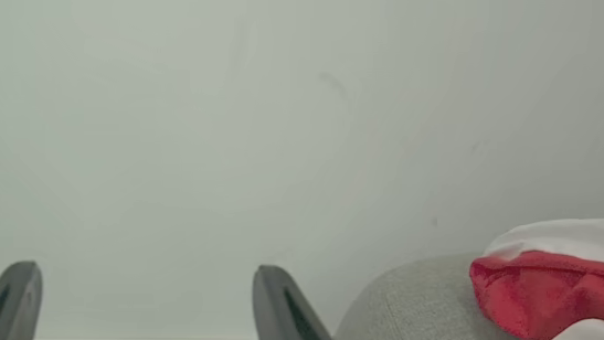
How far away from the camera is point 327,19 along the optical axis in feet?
2.056

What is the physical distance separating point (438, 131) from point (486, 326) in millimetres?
341

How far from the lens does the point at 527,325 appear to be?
0.342 meters

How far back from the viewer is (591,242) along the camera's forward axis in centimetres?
34.0

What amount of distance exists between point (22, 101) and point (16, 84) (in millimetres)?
21

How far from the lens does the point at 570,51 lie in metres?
0.670

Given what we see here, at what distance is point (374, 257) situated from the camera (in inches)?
28.86

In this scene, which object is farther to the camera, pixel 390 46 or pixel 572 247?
pixel 390 46

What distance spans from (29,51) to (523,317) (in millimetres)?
555

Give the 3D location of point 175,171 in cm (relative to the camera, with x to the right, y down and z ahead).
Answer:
(-15.7, 0.0, 66.2)

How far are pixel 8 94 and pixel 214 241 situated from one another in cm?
32.0

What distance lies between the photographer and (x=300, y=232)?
709 mm

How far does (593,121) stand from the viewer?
70.1cm

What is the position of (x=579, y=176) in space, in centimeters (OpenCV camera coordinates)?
(31.2, 1.2, 72.3)

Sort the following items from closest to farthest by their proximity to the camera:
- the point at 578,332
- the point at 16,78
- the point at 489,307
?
the point at 578,332, the point at 489,307, the point at 16,78

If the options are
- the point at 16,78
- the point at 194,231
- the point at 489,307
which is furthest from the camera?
the point at 194,231

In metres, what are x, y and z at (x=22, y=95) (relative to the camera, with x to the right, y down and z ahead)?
(-0.333, -0.096, 0.605)

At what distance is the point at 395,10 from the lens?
0.632 metres

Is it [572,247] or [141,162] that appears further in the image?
[141,162]

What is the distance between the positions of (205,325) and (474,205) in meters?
0.378

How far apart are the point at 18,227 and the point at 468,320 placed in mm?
561

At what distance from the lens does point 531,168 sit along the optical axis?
0.714 meters

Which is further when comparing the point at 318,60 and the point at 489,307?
the point at 318,60
